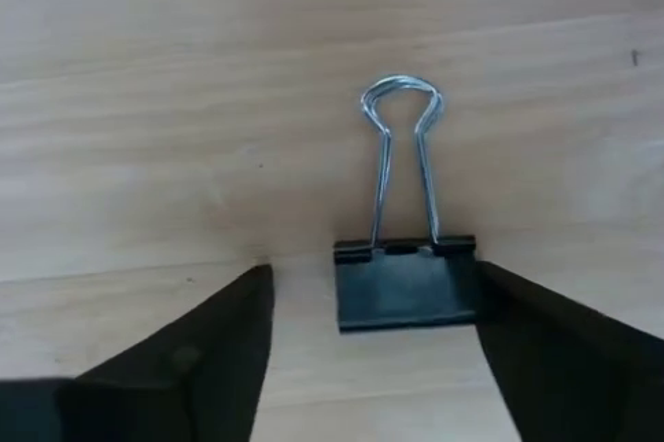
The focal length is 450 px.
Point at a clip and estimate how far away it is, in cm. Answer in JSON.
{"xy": [406, 282], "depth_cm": 10.2}
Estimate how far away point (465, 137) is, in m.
0.094
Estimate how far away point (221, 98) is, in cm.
8.9
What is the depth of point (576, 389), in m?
0.067
